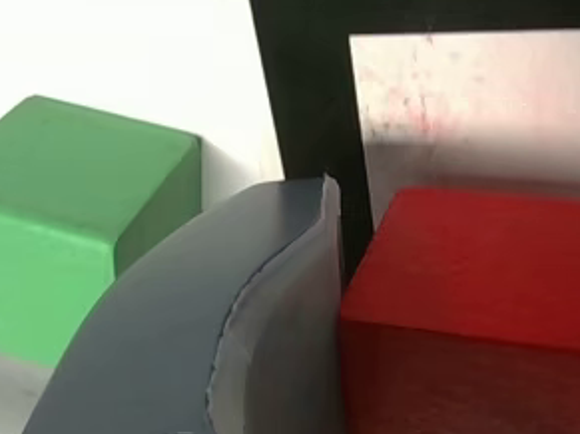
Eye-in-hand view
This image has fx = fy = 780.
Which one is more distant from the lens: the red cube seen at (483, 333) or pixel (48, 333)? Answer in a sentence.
Pixel (48, 333) is further.
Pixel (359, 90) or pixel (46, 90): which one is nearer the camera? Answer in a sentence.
Pixel (359, 90) is nearer the lens.
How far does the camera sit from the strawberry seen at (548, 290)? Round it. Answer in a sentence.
The camera can't see the strawberry from here.
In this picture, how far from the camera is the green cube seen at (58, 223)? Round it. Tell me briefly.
Somewhere near 14 cm.
